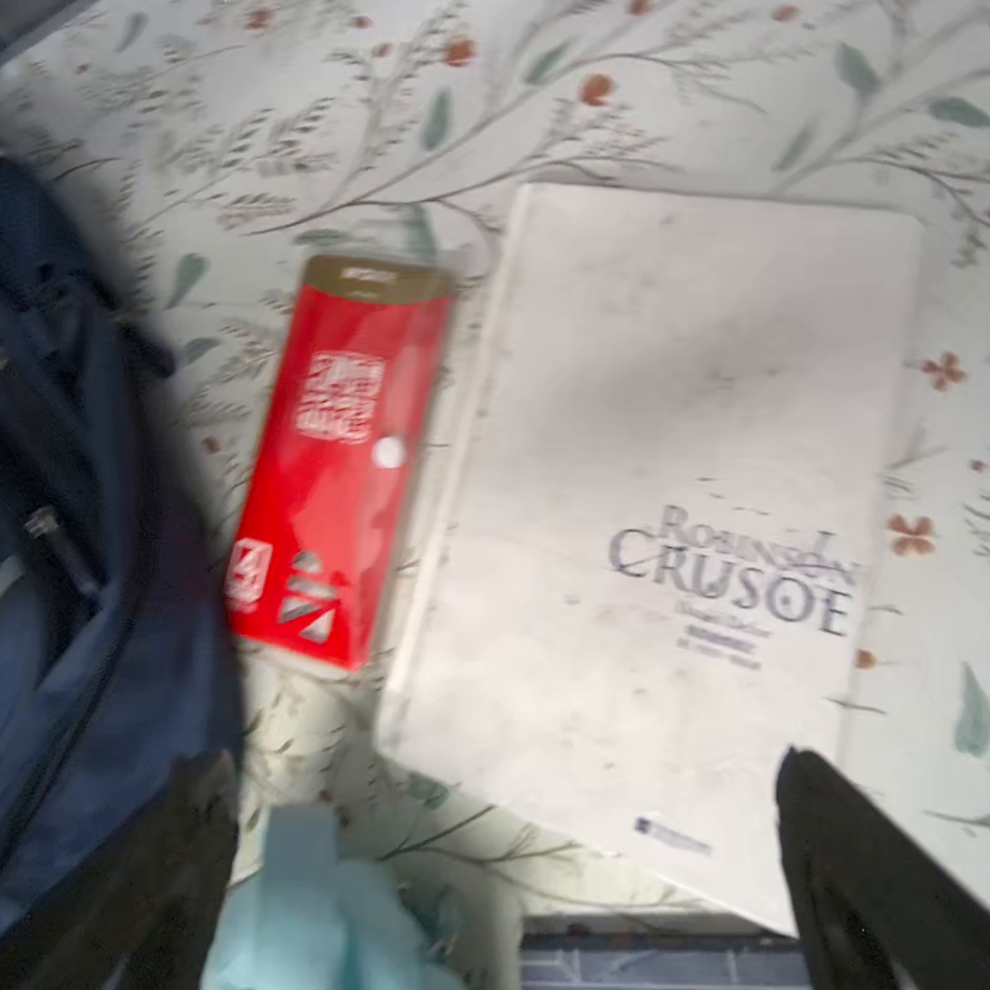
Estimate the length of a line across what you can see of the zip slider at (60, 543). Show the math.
True size ≈ 4.1 cm
Edges: (33, 512), (100, 590)
Apparent size = sqrt((100 - 33)^2 + (590 - 512)^2) = 103 px
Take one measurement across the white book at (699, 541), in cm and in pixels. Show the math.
True size ≈ 14.8 cm
Edges: (445, 486), (866, 578)
Apparent size = sqrt((866 - 445)^2 + (578 - 486)^2) = 431 px
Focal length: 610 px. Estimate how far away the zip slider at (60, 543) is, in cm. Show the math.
Distance = focal length * true size / apparent size = 610 * 4.1 / 103 = 24.3 cm
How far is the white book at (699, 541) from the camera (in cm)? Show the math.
Distance = focal length * true size / apparent size = 610 * 14.8 / 431 = 20.9 cm
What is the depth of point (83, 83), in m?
0.369
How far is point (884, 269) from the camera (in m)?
0.209
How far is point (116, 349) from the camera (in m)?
0.272
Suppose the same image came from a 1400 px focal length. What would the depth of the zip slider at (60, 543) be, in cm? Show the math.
Distance = focal length * true size / apparent size = 1400 * 4.1 / 103 = 55.7 cm
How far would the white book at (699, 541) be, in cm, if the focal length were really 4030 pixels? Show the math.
Distance = focal length * true size / apparent size = 4030 * 14.8 / 431 = 138.4 cm
